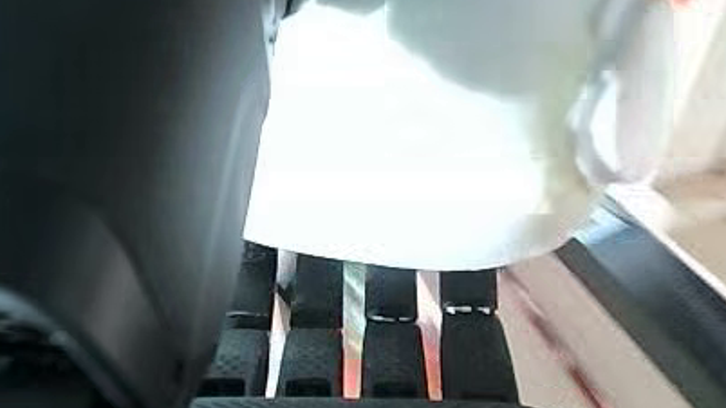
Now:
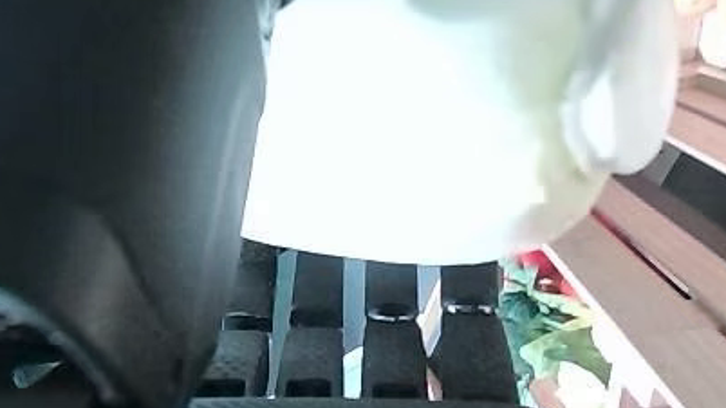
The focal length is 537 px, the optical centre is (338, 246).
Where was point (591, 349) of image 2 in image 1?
hidden
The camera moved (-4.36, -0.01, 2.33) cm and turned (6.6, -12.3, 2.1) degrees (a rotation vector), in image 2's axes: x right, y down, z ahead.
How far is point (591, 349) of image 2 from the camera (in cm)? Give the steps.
In image 1: hidden, so can't triangulate
Estimated depth ≈ 41.8 cm
